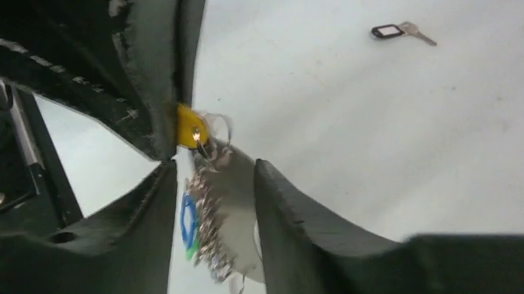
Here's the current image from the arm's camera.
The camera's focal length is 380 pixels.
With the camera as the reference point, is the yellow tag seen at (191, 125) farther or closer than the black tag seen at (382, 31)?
closer

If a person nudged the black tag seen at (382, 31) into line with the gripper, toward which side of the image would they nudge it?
left

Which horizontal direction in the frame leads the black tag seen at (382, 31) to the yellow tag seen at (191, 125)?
left

